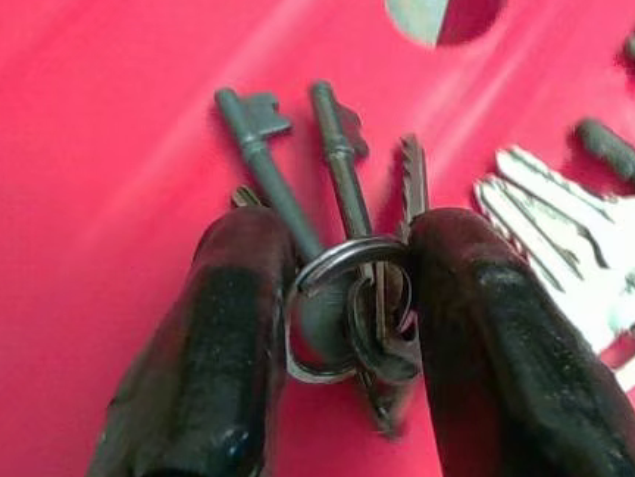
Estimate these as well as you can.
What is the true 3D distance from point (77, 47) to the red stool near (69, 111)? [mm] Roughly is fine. roughly 16mm
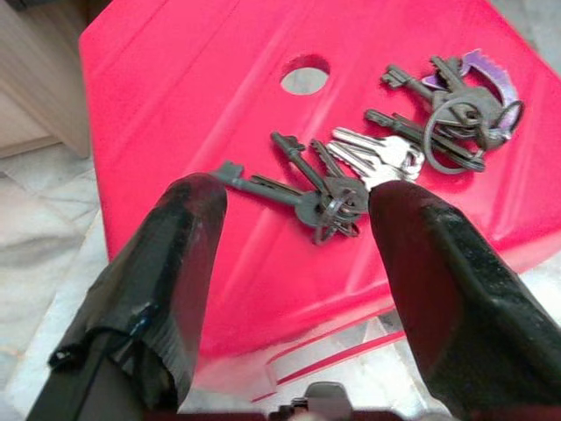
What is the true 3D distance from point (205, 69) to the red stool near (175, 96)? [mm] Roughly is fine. roughly 25mm
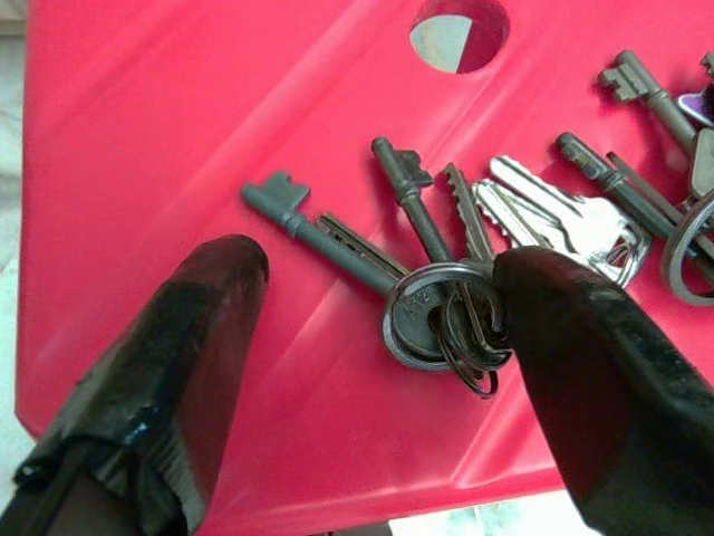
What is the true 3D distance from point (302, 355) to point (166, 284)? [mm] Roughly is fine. roughly 46mm
